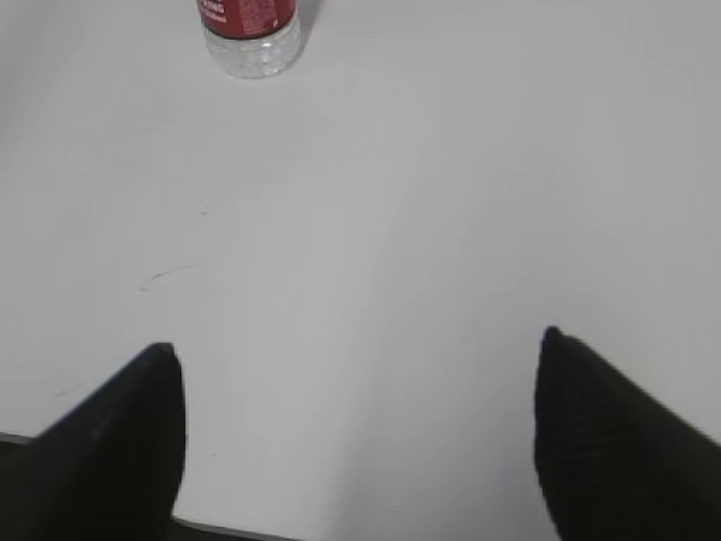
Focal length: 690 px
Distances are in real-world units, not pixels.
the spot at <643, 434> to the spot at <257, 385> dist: 0.271 m
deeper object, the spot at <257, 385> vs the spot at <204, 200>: the spot at <204, 200>
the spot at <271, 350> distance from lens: 0.352 m
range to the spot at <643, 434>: 0.087 m
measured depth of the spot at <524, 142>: 0.423 m
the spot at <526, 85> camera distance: 0.450 m
